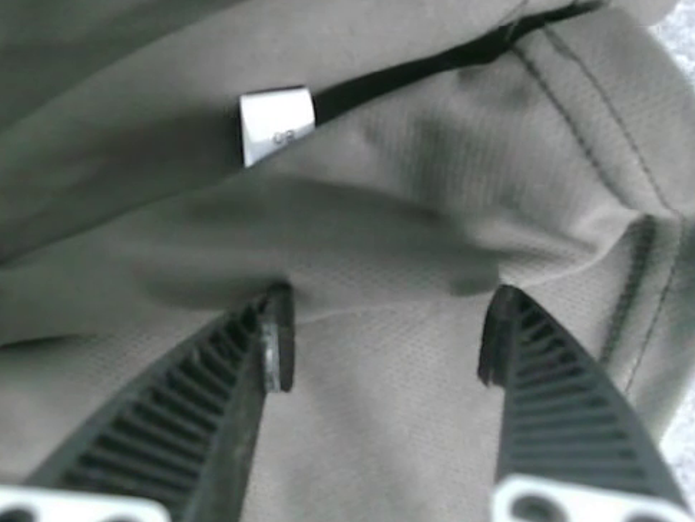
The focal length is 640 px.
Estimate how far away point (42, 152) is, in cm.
13.3
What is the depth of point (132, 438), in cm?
8.7
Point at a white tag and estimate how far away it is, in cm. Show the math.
Position in the image: (275, 126)
Opposite edges: (241, 130), (314, 123)
Size in the image = sqrt((314 - 241)^2 + (130 - 123)^2) = 73 px
True size: about 1.5 cm
Depth = focal length * true size / size in the image = 640 * 1.5 / 73 = 13.2 cm
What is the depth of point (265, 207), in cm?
13.2
